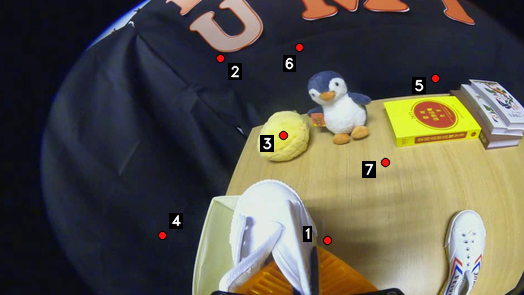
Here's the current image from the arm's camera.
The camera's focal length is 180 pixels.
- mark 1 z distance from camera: 32.5 centimetres
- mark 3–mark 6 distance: 41.2 centimetres
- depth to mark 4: 71.8 centimetres
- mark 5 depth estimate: 39.5 centimetres
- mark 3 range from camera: 49.9 centimetres
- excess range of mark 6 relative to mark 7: 21.1 centimetres
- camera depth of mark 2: 76.8 centimetres
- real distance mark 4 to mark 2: 99.2 centimetres
